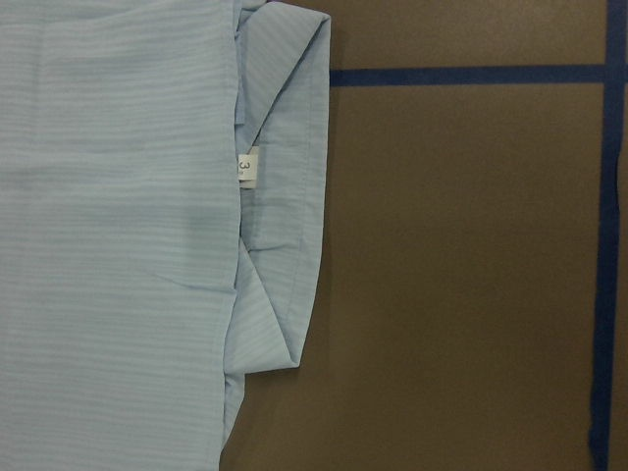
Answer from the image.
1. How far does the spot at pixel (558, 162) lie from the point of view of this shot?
approx. 23.7 cm
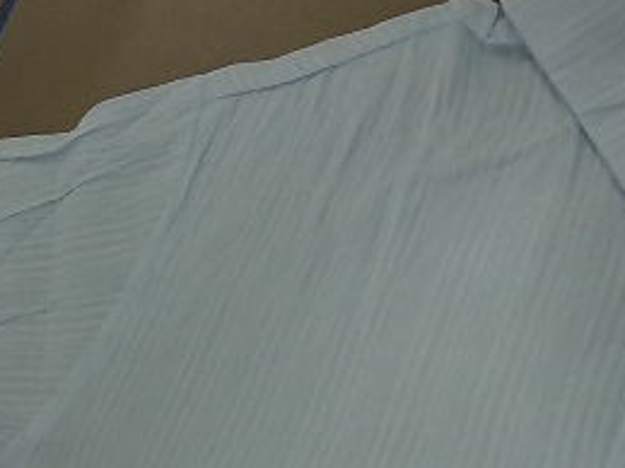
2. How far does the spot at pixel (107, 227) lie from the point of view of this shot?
approx. 54.8 cm
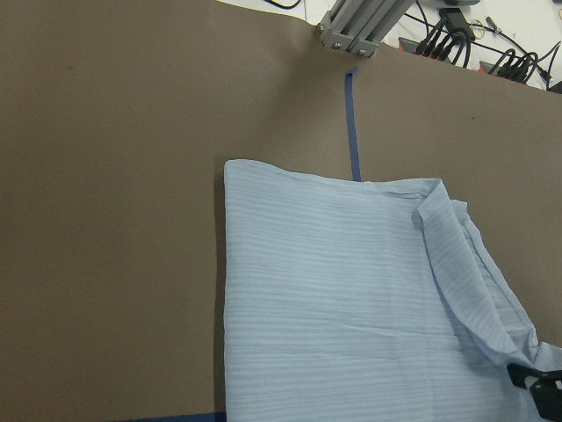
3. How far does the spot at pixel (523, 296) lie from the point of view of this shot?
approx. 46.0 cm
